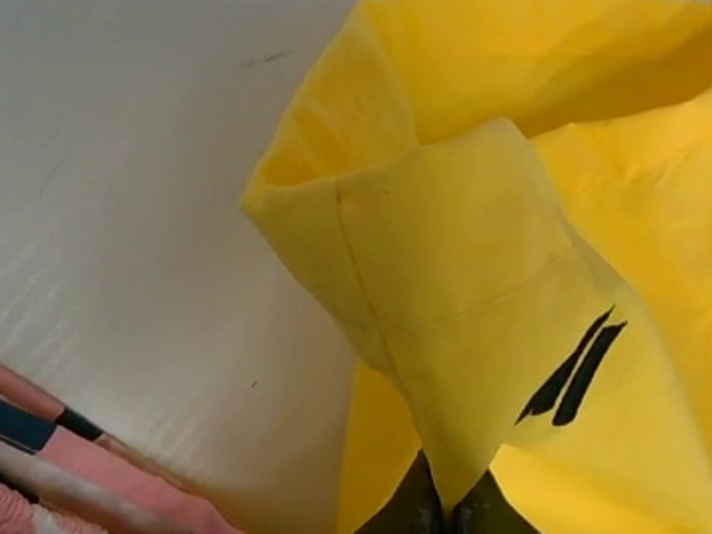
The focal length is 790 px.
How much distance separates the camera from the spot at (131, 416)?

The camera is 23.9cm from the spot at (131, 416).

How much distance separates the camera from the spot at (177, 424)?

The camera is 24.5cm from the spot at (177, 424).

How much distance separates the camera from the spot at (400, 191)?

The camera is 13.4cm from the spot at (400, 191).

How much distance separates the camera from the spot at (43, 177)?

The camera is 22.0cm from the spot at (43, 177).

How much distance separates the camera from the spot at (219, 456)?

The camera is 25.3cm from the spot at (219, 456).

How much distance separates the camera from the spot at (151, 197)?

The camera is 23.2cm from the spot at (151, 197).

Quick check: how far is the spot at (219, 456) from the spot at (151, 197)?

8.2cm or so.

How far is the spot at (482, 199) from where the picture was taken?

I'd estimate 13.8cm.

